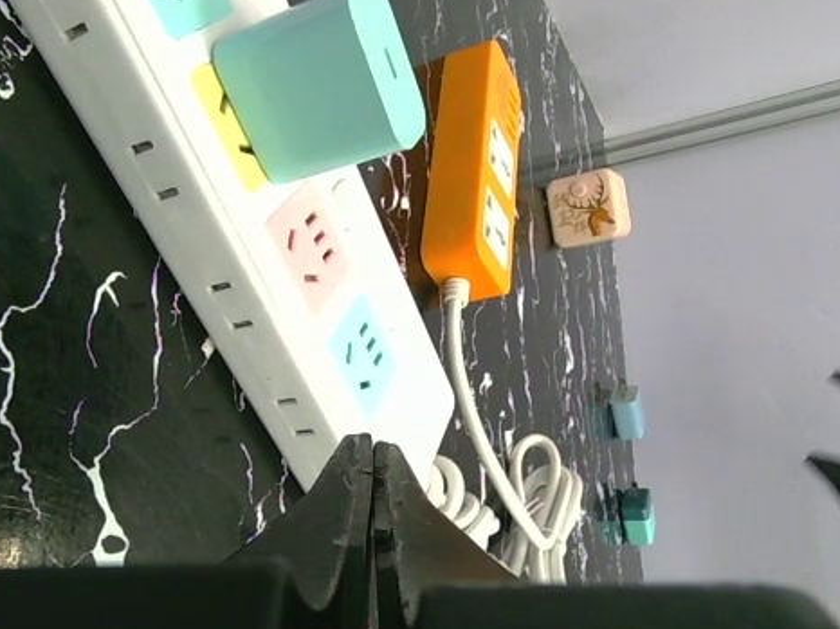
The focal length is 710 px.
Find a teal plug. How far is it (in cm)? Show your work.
Pixel: (319, 85)
Endpoints: (242, 126), (407, 52)
Span in the image = sqrt((407 - 242)**2 + (126 - 52)**2) = 181 px
True span ~ 4.8 cm
Depth = focal length * true span / span in the image = 710 * 4.8 / 181 = 18.8 cm
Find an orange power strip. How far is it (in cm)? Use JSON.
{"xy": [467, 229], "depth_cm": 34.8}
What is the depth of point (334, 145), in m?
0.186
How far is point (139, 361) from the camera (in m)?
0.190
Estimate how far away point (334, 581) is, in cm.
7.4
